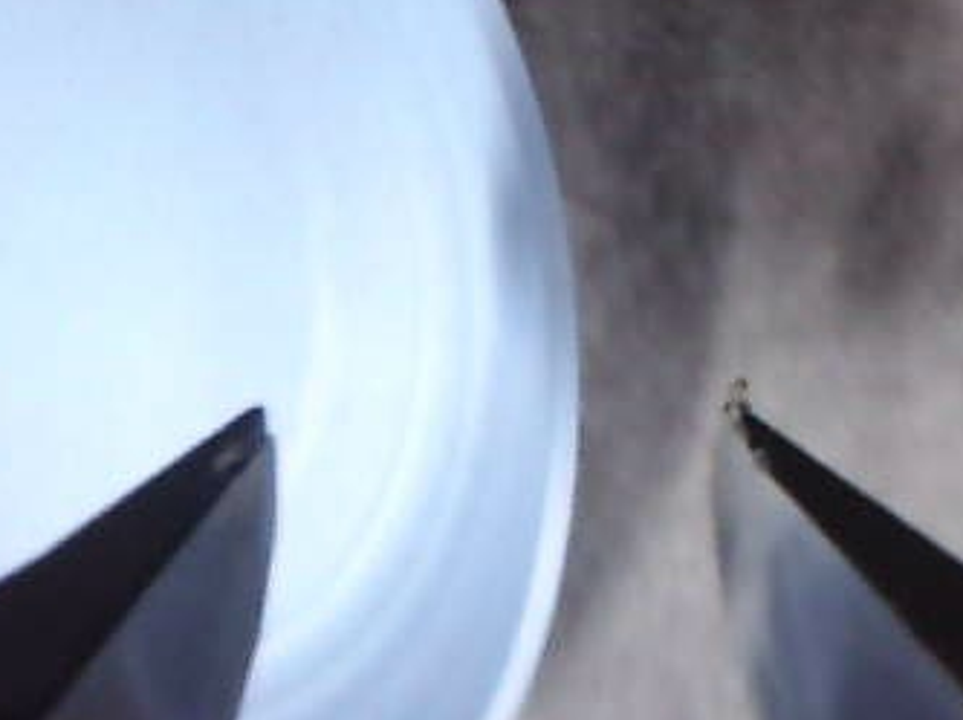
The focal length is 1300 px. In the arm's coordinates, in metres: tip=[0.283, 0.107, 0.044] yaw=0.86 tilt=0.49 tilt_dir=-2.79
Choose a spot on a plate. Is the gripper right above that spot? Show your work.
Plate: pixel (47, 105)
Going straight down, the gripper lands at: (613, 360)
Error right in the image ~ -0.084 m
Error up in the image ~ 0.029 m
Image right, in the arm's axes = (cos(yaw), sin(yaw)) = (cos(0.86), sin(0.86)) = (0.652, 0.758)
Image up, in the arm's axes = (-sin(yaw), cos(yaw)) = (-0.758, 0.652)
Move = error right * image right + error up * image up = -0.084 * (0.652, 0.758) + 0.029 * (-0.758, 0.652) = (-0.077, -0.045) m
Goal = tip + move = (0.283, 0.107) + (-0.077, -0.045) = (0.206, 0.062) m
Distance to move = sqrt((-0.077)**2 + (-0.045)**2) = 0.089 m
Lined up (within 0.02 m)? 0.089 >= 0.02, so no
